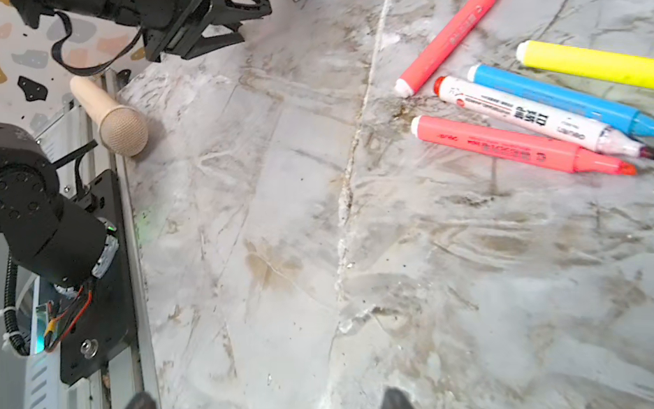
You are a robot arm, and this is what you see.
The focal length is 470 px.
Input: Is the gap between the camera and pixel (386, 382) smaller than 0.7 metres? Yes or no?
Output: Yes
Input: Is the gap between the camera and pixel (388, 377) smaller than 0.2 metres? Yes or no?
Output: No
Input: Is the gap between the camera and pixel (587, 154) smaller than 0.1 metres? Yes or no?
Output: No
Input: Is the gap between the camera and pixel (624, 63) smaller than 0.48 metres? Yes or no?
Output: Yes
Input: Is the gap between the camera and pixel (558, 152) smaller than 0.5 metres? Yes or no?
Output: Yes
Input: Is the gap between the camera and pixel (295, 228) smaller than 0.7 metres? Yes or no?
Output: Yes
